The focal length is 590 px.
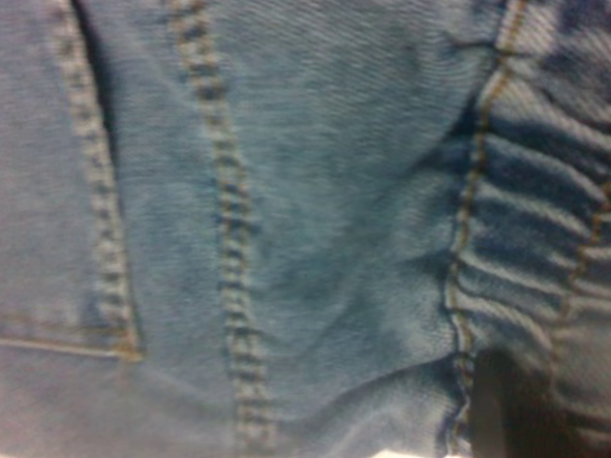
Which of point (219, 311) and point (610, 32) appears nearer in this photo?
point (610, 32)

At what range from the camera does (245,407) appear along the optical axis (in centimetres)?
16.3

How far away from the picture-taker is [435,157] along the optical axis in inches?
5.00

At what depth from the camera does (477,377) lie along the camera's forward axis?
117mm

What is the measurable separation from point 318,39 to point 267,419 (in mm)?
100

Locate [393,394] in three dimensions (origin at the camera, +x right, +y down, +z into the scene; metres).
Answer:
(0.021, 0.040, 0.143)

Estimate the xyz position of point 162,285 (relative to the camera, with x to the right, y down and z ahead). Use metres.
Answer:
(-0.040, 0.016, 0.165)

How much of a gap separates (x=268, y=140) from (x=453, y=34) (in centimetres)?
4.7

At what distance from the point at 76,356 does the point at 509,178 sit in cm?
14.1

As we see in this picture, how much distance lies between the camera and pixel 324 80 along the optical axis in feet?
0.43

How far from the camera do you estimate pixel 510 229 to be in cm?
12.2

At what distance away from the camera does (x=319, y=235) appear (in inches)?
5.56

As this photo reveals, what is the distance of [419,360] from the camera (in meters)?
0.14

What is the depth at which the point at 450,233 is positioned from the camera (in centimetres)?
12.8

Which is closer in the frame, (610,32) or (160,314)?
(610,32)

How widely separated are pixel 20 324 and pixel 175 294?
0.218 ft

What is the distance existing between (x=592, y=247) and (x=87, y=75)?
12.8cm

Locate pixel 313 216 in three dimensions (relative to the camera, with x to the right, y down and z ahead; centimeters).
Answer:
(0.2, -0.3, 14.0)

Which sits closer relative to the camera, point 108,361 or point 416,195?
point 416,195

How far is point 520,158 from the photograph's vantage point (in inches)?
4.73

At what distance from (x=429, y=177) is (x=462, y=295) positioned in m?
0.03
